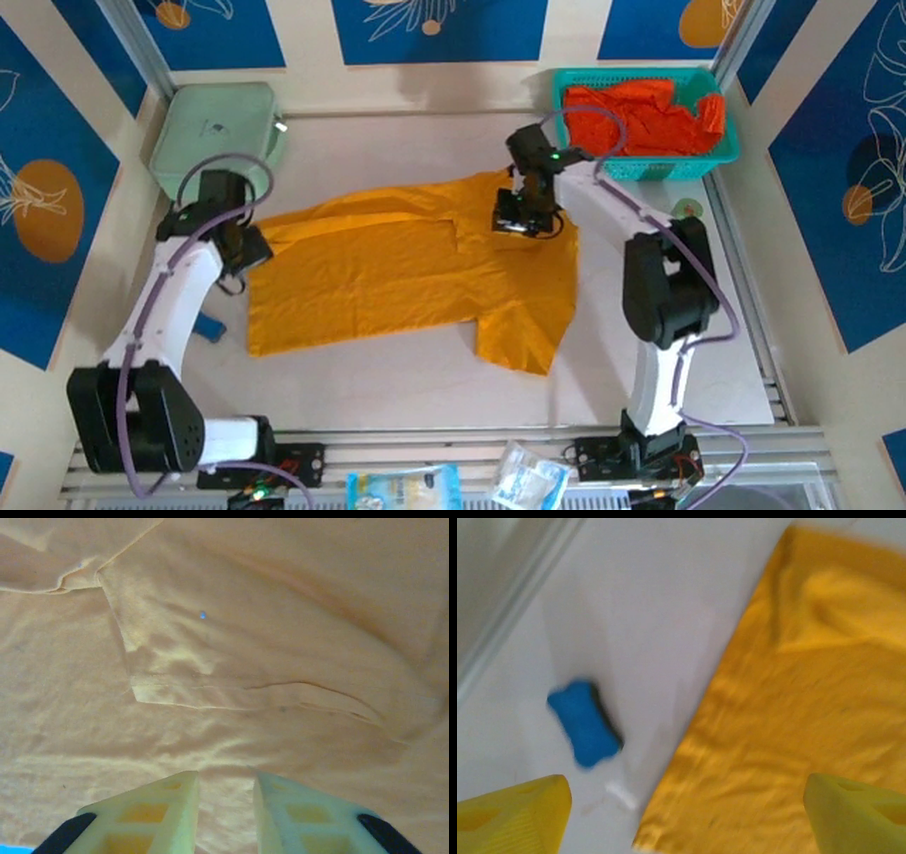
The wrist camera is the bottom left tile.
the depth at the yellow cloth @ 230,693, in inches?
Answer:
Close to 7 inches.
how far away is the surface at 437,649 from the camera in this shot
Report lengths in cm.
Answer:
About 13 centimeters from the camera.
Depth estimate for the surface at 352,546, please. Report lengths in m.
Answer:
The camera is 0.13 meters from the surface at 352,546.
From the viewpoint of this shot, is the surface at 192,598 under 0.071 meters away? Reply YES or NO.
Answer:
NO
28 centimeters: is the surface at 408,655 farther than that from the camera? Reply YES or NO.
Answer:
NO
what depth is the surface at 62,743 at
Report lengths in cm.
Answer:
The depth is 22 centimeters.
